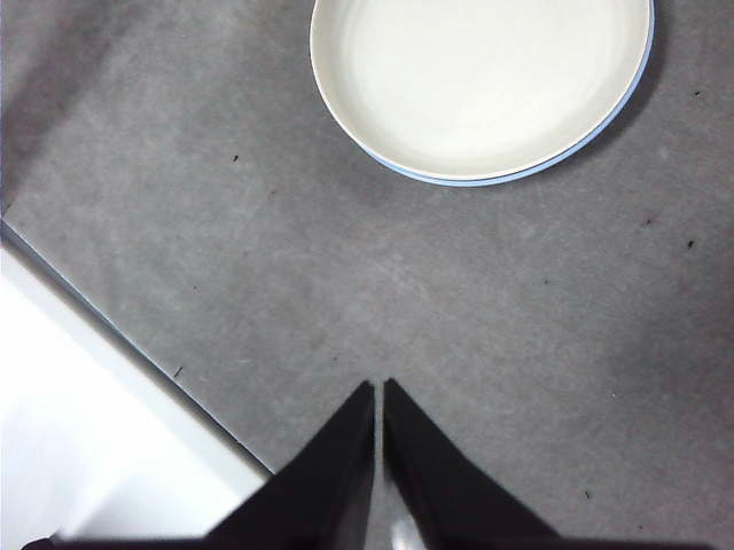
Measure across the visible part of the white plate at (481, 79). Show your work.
True size ~ 18.4 cm
Opposite edges: (320, 93), (632, 93)
Size in the image = 632 - 320 = 312 px
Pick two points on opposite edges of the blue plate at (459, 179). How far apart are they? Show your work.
True size ~ 18.4 cm
Opposite edges: (320, 93), (632, 93)
Size in the image = 632 - 320 = 312 px
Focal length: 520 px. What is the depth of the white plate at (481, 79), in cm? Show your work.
Depth = focal length * true size / size in the image = 520 * 18.4 / 312 = 30.7 cm
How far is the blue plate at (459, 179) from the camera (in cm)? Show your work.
Depth = focal length * true size / size in the image = 520 * 18.4 / 312 = 30.7 cm
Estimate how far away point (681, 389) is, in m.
0.274
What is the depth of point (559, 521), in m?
0.278
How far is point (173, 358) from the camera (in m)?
0.361
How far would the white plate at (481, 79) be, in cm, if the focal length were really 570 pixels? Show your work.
Depth = focal length * true size / size in the image = 570 * 18.4 / 312 = 33.6 cm
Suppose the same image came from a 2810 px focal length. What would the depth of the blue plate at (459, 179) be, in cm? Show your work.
Depth = focal length * true size / size in the image = 2810 * 18.4 / 312 = 165.7 cm
